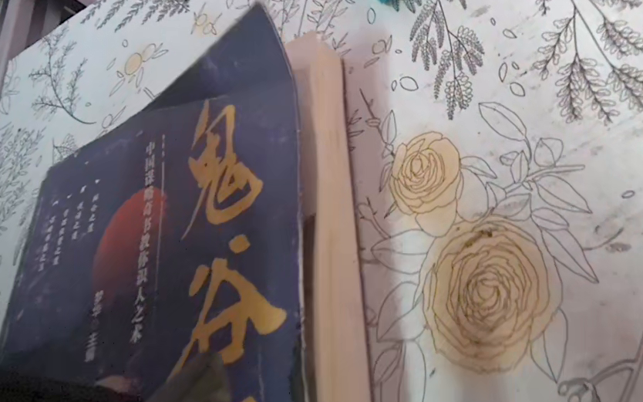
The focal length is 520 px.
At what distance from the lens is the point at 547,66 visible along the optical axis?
15.2cm

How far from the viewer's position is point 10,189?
30.7 cm

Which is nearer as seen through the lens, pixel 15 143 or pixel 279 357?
pixel 279 357

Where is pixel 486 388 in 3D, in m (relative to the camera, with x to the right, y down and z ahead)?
(0.044, 0.045, 0.140)

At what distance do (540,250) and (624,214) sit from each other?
0.025 m

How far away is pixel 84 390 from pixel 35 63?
249 millimetres

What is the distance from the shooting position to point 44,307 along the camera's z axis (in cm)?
23.0

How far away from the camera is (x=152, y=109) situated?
22.1 cm

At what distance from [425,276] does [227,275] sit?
2.31 inches

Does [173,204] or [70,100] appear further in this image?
[70,100]

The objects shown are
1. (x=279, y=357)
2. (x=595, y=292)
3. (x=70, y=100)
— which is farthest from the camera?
(x=70, y=100)

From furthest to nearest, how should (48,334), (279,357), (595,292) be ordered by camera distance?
(48,334)
(279,357)
(595,292)

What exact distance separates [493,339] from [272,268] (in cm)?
6.5

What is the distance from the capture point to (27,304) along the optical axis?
23.8cm

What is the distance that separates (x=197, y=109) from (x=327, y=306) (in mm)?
86

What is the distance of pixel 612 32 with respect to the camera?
14.2 centimetres

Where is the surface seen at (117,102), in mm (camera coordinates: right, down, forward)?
(-96, -48, 284)

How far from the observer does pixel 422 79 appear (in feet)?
0.594

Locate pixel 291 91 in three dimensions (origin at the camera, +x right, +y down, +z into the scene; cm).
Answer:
(-0.9, -3.4, 17.4)

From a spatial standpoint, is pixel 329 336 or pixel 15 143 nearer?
pixel 329 336

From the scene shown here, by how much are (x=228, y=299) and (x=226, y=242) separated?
16 mm

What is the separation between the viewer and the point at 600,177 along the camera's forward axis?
134 mm

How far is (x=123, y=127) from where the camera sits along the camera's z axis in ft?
0.762
